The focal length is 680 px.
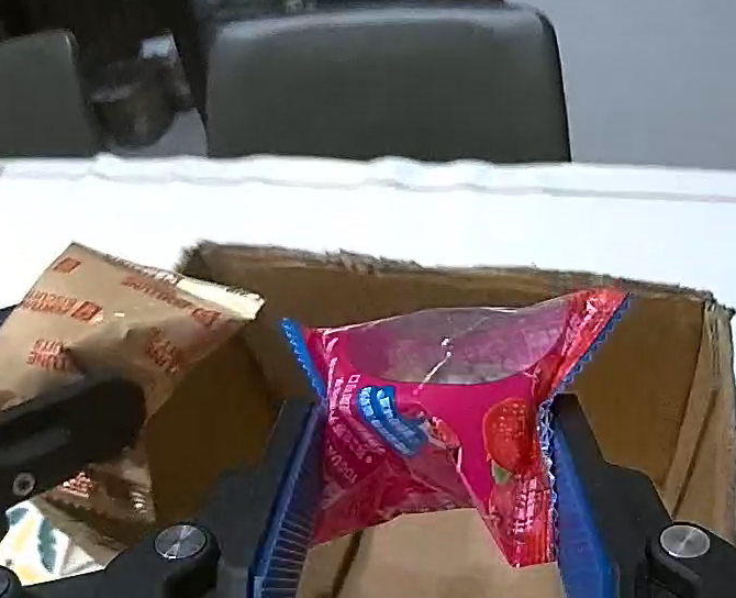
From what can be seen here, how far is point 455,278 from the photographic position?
267mm

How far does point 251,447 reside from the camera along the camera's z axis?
36.8cm

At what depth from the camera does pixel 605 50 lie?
1.208 meters

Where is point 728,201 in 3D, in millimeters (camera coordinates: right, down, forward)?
(283, -72, 475)

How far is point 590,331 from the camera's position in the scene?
11.4cm

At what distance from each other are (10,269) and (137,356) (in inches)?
21.93

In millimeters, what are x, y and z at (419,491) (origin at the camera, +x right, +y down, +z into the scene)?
(8, 34, 115)

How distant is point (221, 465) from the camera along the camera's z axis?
0.341 meters

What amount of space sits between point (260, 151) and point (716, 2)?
93.3 cm

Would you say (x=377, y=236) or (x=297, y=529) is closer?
(x=297, y=529)

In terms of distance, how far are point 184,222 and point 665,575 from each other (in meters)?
0.581

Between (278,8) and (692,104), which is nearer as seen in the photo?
(692,104)

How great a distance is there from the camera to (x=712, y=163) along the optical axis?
4.278 ft

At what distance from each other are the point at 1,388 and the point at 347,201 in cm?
45.0

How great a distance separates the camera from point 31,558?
14.86 inches

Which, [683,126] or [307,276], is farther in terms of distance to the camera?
[683,126]

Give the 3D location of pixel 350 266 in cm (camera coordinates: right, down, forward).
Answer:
(-0.7, -1.3, 28.1)

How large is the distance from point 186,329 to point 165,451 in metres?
0.161

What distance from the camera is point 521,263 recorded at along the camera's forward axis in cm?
48.1

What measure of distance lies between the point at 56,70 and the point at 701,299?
2.841 feet

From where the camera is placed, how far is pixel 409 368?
11.7 cm

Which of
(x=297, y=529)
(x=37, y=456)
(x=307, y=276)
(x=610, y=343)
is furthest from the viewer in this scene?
(x=307, y=276)

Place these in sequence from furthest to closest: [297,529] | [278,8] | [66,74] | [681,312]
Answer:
[278,8] > [66,74] > [681,312] > [297,529]
